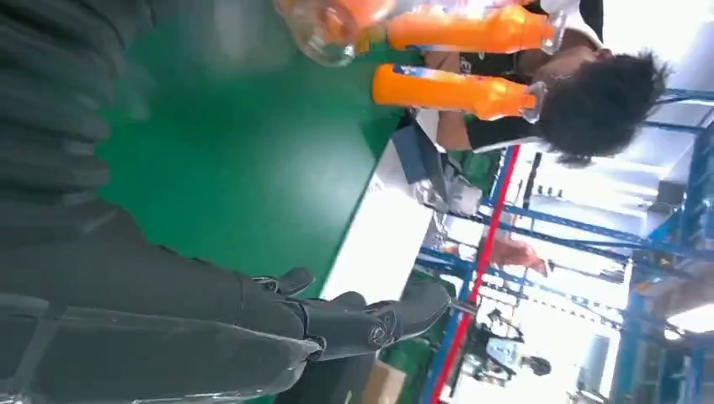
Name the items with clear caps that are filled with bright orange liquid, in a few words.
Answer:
Bottles of orange drink
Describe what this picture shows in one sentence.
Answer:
A sideways view from a robot's camera shows a dark mechanical hand over a green surface, with bottles of orange liquid, a dark-haired person and blue metal racks beyond.
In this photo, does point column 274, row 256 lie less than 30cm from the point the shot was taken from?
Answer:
no
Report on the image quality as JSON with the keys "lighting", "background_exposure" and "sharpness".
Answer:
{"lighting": "bright indoor", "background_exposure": "overexposed in places", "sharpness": "somewhat blurry"}
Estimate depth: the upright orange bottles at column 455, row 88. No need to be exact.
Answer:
It's about 63cm away.
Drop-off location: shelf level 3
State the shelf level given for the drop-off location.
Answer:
The drop-off location is shelf level 3.
